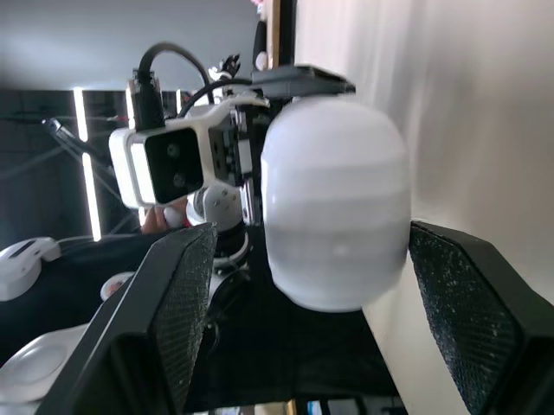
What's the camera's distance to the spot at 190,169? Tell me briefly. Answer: Depth: 20.2 cm.
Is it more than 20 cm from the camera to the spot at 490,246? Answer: No.
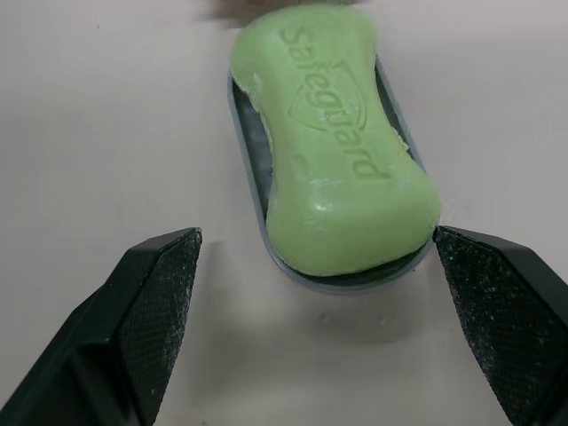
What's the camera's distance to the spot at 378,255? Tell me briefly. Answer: Depth: 9.1 cm.
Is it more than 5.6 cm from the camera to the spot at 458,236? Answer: Yes.
